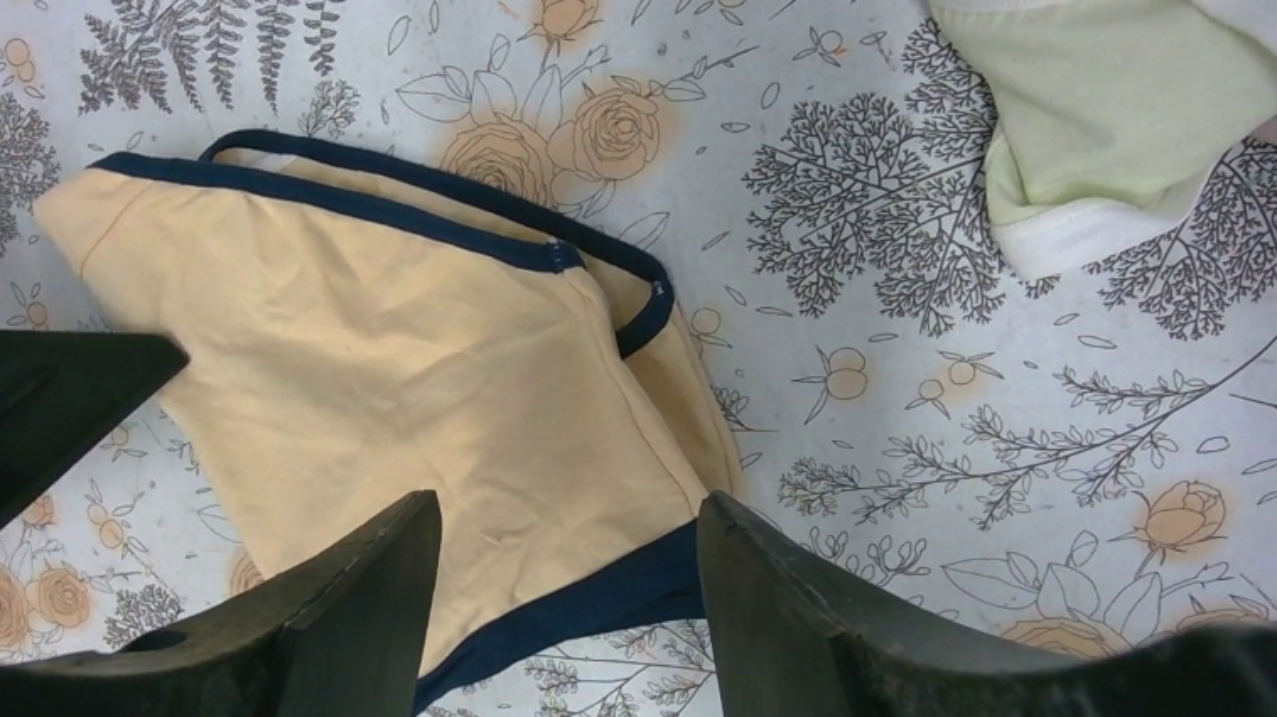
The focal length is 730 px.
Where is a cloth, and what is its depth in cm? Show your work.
Location: (390, 329)
Opposite edges: (267, 172), (537, 598)
Span in pixels = √((537 - 267)² + (598 - 172)²) = 504 px
True span ≈ 15.7 cm
Depth = focal length × true span / span in pixels = 730 × 15.7 / 504 = 22.7 cm
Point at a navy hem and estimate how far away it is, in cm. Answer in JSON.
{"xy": [533, 257], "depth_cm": 21.2}
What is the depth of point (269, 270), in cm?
23.4
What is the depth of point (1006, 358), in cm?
19.7
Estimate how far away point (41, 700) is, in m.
0.044
